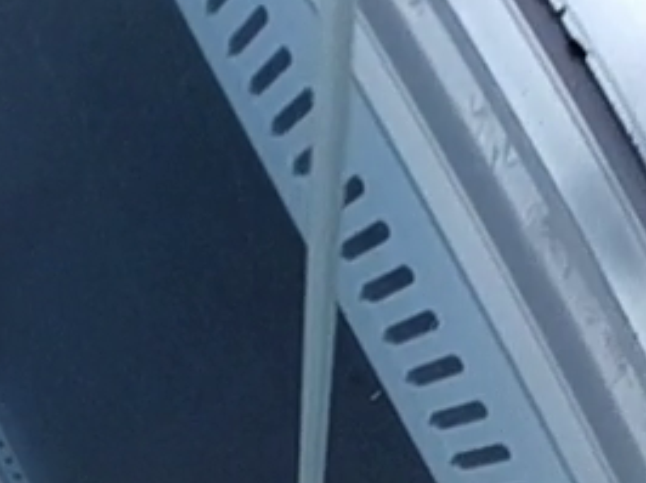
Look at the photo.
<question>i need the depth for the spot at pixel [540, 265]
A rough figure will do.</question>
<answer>approximately 0.15m</answer>
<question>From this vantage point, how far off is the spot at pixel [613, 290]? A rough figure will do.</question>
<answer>approximately 0.14m</answer>
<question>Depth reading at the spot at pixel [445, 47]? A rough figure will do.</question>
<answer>approximately 0.15m</answer>
